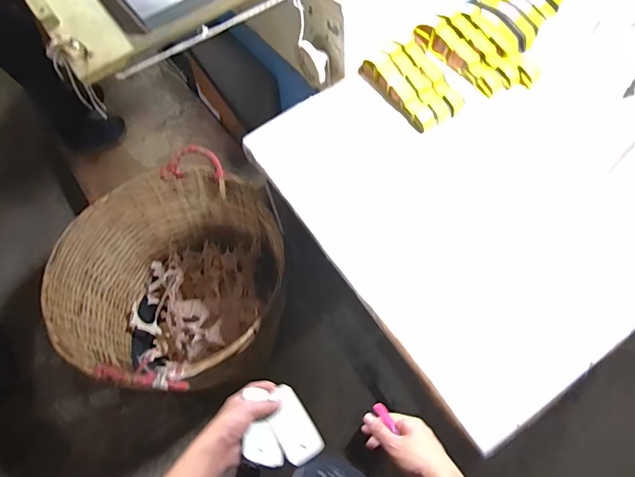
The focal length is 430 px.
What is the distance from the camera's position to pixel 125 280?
146.9 centimetres

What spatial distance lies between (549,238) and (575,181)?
12.0cm

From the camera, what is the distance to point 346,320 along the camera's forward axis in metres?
1.51

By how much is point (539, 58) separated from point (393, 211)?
44.2cm

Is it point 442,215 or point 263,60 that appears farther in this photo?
point 263,60

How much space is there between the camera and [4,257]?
1771 millimetres

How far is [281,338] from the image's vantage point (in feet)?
5.06

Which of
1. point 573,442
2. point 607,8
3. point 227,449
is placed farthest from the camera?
point 573,442

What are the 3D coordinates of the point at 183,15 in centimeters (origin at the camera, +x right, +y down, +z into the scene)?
(-24.4, -40.6, 77.9)

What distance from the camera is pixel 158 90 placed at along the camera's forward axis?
6.325 feet

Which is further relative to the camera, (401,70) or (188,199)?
(188,199)

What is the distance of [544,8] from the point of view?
3.256 ft

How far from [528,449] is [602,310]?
35.24 inches

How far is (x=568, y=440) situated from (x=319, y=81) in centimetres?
128.0

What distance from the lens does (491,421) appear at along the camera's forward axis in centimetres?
64.1

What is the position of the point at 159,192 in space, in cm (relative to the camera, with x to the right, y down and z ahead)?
(-51.6, -15.1, 139.5)

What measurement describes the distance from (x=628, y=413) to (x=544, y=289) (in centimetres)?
76.1

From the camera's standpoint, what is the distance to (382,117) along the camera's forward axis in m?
0.90

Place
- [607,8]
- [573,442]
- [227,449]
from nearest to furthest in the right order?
1. [227,449]
2. [607,8]
3. [573,442]

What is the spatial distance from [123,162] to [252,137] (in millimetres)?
1192

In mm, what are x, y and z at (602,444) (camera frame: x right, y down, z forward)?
(827, 597, 1225)

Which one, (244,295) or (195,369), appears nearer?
(195,369)

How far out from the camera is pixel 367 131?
901 millimetres
